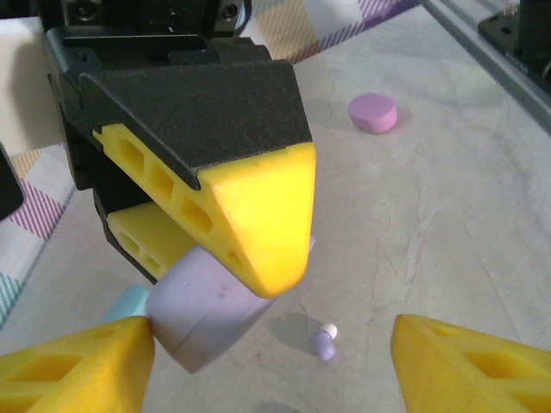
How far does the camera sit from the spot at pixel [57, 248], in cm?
56.7

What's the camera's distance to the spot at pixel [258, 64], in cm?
9.6

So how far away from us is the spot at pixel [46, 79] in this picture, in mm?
110

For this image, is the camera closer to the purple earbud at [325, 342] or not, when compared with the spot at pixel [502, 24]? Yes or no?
Yes

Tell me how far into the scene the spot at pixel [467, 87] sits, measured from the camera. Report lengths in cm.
36.5

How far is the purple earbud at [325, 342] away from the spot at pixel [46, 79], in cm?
23.1

